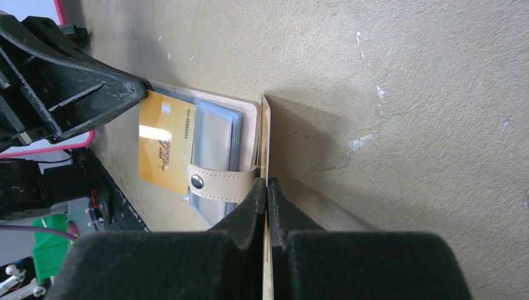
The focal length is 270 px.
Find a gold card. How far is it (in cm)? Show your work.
Position in the image: (166, 112)
Endpoints: (160, 185), (168, 96)
Span in pixels = √((168 − 160)² + (185 − 96)²) = 89 px
Physical span ≈ 7.9 cm
Depth = focal length × physical span / span in pixels = 270 × 7.9 / 89 = 24.0 cm
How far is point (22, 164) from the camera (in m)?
0.404
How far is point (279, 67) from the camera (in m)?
0.155
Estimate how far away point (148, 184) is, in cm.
32.9
